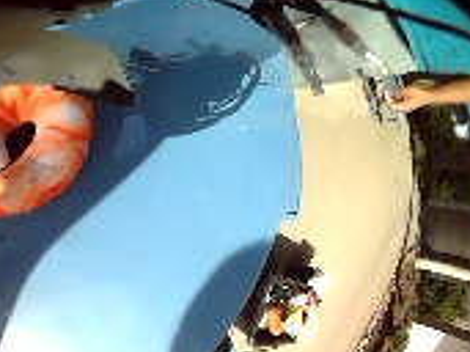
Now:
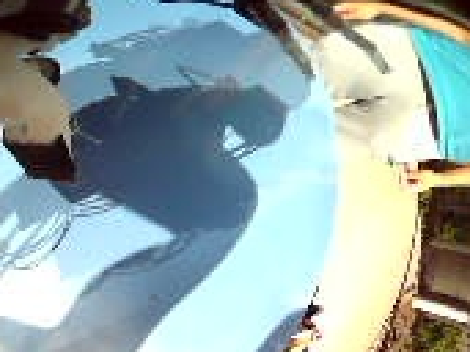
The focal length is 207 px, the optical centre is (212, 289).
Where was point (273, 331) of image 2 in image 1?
[215, 276]
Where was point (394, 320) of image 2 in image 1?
[398, 281]
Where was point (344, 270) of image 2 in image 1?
[341, 229]
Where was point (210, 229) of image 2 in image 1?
hidden
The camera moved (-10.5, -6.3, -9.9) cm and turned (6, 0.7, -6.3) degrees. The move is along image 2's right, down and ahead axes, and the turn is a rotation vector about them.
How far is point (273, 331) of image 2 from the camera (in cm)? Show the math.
Match in image 1: (215, 276)
Lens distortion: small
With the camera's turn undone = (215, 276) rotated by (-6, -0.7, 6.3) degrees = (213, 298)
Disparity in x = 213 - 273 = -60 px
Pixels from centre = 213 - 212 = 1 px
Depth = (focal length * move right - pixels from centre * move ahead) / disparity = (207 * (-10.5) - 1 * (-9.9)) / (-60) = (-2173.5 - (-9.9)) / (-60) = -2163.6 / (-60) = 36.1 cm
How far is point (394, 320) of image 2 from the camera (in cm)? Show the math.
Match in image 1: (398, 281)
Lens distortion: too large to triangulate
Estimated depth ~ 440.4 cm
